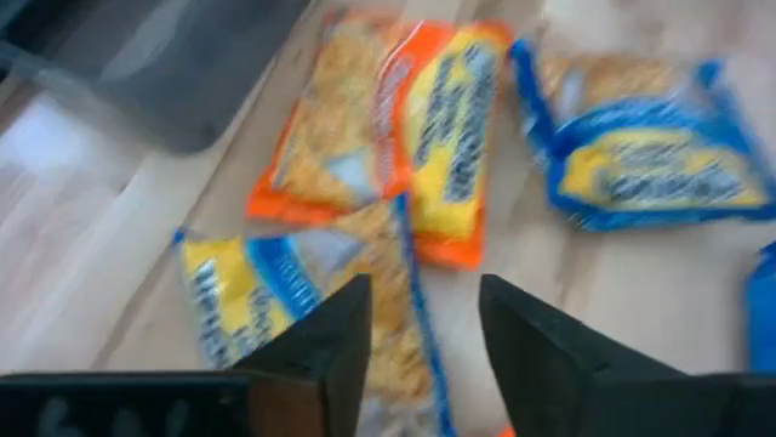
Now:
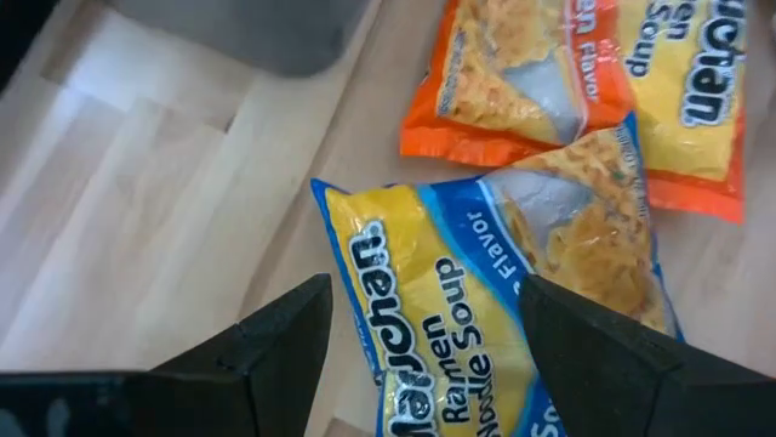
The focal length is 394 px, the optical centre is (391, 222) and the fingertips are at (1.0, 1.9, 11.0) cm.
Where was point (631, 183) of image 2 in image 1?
[392, 241]
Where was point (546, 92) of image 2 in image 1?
[353, 176]
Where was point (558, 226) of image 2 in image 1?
[338, 269]
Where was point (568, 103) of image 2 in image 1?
[368, 184]
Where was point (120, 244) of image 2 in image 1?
[18, 278]
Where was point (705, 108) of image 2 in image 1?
[459, 190]
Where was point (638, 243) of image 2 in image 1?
[395, 283]
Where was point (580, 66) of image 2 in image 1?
[380, 158]
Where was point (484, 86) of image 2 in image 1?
[307, 171]
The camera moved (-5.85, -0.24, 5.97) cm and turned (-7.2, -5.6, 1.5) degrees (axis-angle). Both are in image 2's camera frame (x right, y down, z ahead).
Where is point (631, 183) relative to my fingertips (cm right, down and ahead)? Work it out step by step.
Same point in image 1: (392, 241)
Lens distortion: small
With the camera's turn undone = (392, 241) rotated by (7.2, 5.6, -1.5) degrees = (431, 191)
Parallax in x = 431 - 631 = -200 px
Pixels from centre = 431 - 391 = 40 px
Depth = (focal length * move right - pixels from centre * move ahead) / parallax = (394 * (-5.85) - 40 * 5.97) / (-200) = (-2304.9 - 238.8) / (-200) = -2543.7 / (-200) = 12.7 cm
Right of the camera = (x - centre x) * depth / focal length = (631 - 391) * 12.7 / 394 = 7.7 cm
Down from the camera = (y - centre y) * depth / focal length = (183 - 222) * 12.7 / 394 = -1.3 cm
Offset = (right, down, depth) - fingertips = (7.7, -1.3, 12.7) - (1.0, 1.9, 11.0) = (6.7, -3.2, 1.7) cm
Between the fingers? no
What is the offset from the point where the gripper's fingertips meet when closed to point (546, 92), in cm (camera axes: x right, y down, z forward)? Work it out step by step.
Same point in image 1: (353, 176)
Lens distortion: small
With the camera's turn undone = (353, 176) rotated by (7.2, 5.6, -1.5) degrees = (389, 126)
Parallax in x = 389 - 546 = -157 px
Pixels from centre = 389 - 391 = -2 px
Depth = (focal length * move right - pixels from centre * move ahead) / parallax = (394 * (-5.85) - (-2) * 5.97) / (-157) = (-2304.9 - (-11.94)) / (-157) = -2292.96 / (-157) = 14.6 cm
Right of the camera = (x - centre x) * depth / focal length = (546 - 391) * 14.6 / 394 = 5.7 cm
Down from the camera = (y - centre y) * depth / focal length = (92 - 222) * 14.6 / 394 = -4.8 cm
Offset = (right, down, depth) - fingertips = (5.7, -4.8, 14.6) - (1.0, 1.9, 11.0) = (4.7, -6.7, 3.6) cm
Between the fingers? no
